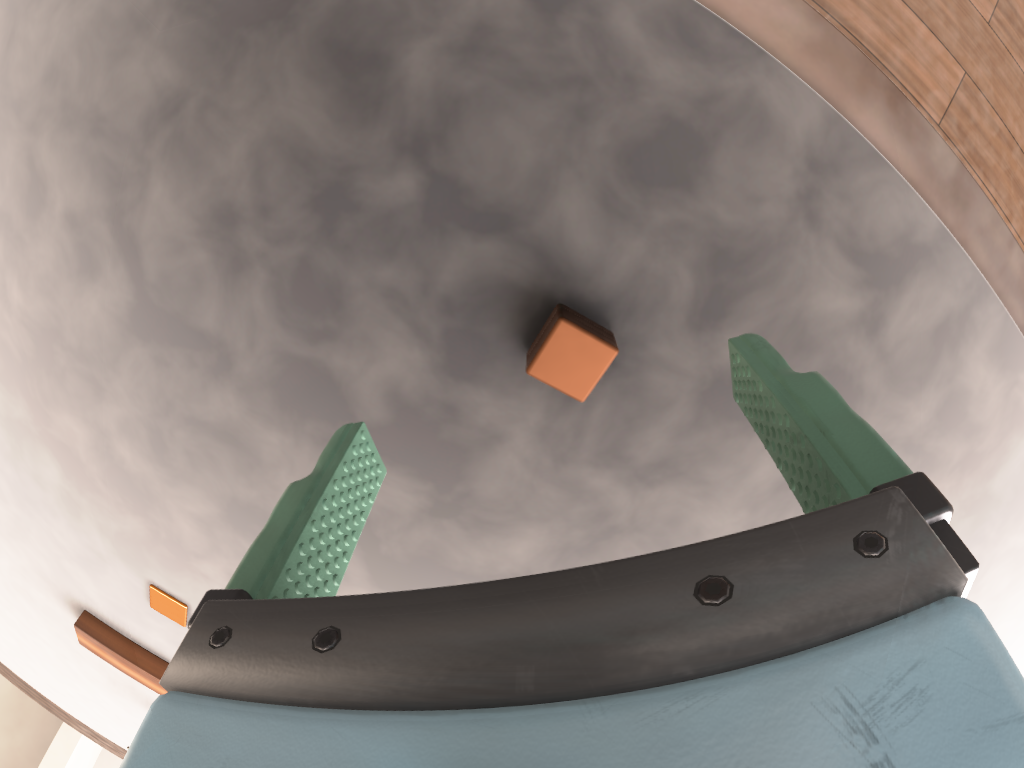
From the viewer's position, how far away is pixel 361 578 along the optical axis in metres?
0.319

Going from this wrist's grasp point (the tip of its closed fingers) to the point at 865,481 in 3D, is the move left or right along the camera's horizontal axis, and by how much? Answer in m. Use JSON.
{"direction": "right", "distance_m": 0.050}

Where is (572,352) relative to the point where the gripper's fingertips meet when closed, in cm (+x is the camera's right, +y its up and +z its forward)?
(1.5, 2.1, 6.4)

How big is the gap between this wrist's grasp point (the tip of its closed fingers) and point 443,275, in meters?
0.101

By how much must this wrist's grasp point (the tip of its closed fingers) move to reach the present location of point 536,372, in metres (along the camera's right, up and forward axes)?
(0.000, 0.013, 0.069)

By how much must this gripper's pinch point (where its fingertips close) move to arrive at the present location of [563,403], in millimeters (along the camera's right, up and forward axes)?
(15, -2, 100)

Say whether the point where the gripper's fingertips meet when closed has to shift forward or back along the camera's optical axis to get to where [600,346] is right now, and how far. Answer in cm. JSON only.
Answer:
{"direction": "forward", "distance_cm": 6.2}

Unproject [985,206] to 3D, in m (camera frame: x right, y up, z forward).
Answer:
(0.265, 0.099, 0.194)

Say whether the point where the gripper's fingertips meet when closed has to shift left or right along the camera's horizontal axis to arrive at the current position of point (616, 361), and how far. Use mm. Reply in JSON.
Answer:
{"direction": "right", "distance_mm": 39}

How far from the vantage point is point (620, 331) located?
0.766ft

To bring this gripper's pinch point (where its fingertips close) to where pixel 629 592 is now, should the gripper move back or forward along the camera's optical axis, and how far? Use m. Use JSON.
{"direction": "back", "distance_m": 0.094}

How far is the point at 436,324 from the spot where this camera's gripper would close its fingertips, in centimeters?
10.2

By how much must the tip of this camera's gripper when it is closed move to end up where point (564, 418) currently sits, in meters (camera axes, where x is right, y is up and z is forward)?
(0.016, -0.009, 0.103)

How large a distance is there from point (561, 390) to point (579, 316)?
33mm

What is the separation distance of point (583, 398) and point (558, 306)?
4.1 cm

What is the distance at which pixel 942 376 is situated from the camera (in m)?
0.232

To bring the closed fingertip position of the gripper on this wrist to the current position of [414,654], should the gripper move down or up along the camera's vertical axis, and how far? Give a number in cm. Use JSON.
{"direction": "down", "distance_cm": 2.5}

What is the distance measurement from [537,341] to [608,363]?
0.108 ft

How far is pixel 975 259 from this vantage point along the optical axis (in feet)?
0.684

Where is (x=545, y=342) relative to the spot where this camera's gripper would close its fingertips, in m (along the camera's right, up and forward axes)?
(0.004, 0.025, 0.063)
